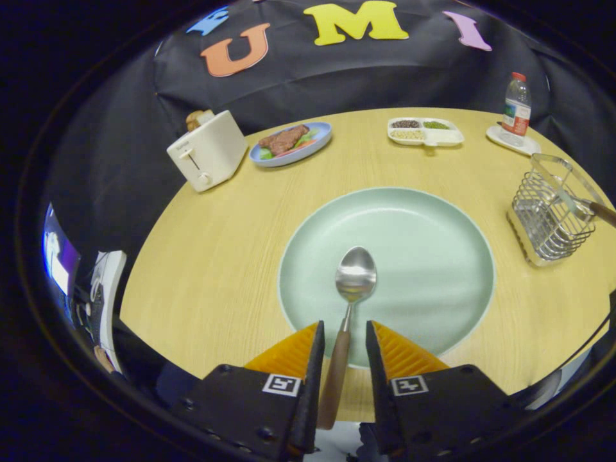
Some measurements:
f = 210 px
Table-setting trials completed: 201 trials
Report the depth value at the pale green plate at x=429, y=237. Give it in meters. Return JSON.
Answer: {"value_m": 0.179}
Which is further off, the divided white dish at x=425, y=130 or the metal spoon at x=355, y=274? Return JSON.
Answer: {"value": "divided white dish"}
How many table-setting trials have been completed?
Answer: A total of 201 trials have been completed.
Compare the spot at x=366, y=240 with the spot at x=364, y=280: which one is closer to the camera? Return JSON.
Answer: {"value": "spot at x=364, y=280"}
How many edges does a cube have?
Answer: A cube has twelve edges.
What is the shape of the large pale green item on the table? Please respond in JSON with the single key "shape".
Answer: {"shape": "round"}
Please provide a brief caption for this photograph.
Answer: Robotic gripper at a dining table
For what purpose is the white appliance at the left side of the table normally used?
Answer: Toasting bread
The white toaster at x=206, y=156 and the round wooden table at x=212, y=256: which one is nearer to the camera? Return JSON.
Answer: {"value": "round wooden table"}
